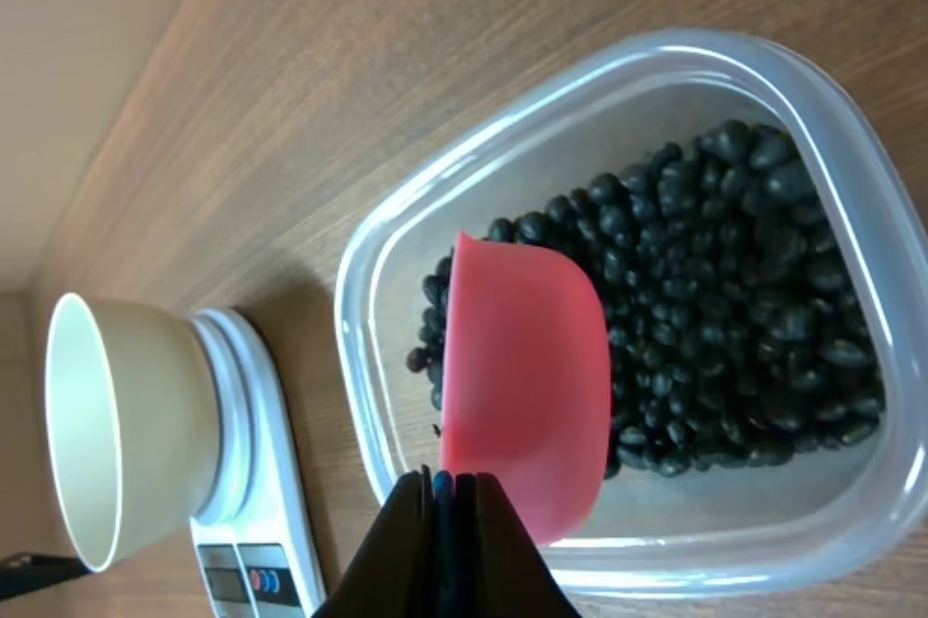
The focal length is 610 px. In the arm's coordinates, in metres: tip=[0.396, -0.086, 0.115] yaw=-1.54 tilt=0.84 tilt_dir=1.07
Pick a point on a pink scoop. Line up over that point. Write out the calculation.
Pink scoop: pixel (525, 411)
Spot straight below the gripper: (561, 456)
Gap right in the image: about -0.006 m
Gap up in the image: about 0.008 m
Image right, in the arm's axes = (cos(yaw), sin(yaw)) = (cos(-1.54), sin(-1.54)) = (0.031, -1.000)
Image up, in the arm's axes = (-sin(yaw), cos(yaw)) = (1.000, 0.031)
Move = gap right * image right + gap up * image up = -0.006 * (0.031, -1.000) + 0.008 * (1.000, 0.031) = (0.008, 0.006) m
New position = tip + move = (0.396, -0.086) + (0.008, 0.006) = (0.404, -0.080) m
Distance to move = sqrt(0.008^2 + 0.006^2) = 0.010 m
Lined up before moving (within 0.02 m)? 0.010 < 0.02, so yes
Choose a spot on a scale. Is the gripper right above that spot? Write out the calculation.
Scale: pixel (253, 534)
Spot straight below the gripper: (561, 456)
Gap right in the image: about -0.286 m
Gap up in the image: about -0.139 m
Image right, in the arm's axes = (cos(yaw), sin(yaw)) = (cos(-1.54), sin(-1.54)) = (0.031, -1.000)
Image up, in the arm's axes = (-sin(yaw), cos(yaw)) = (1.000, 0.031)
Move = gap right * image right + gap up * image up = -0.286 * (0.031, -1.000) + (-0.139) * (1.000, 0.031) = (-0.148, 0.282) m
New position = tip + move = (0.396, -0.086) + (-0.148, 0.282) = (0.248, 0.196) m
Distance to move = sqrt((-0.148)^2 + 0.282^2) = 0.318 m
Lined up (within 0.02 m)? 0.318 >= 0.02, so no
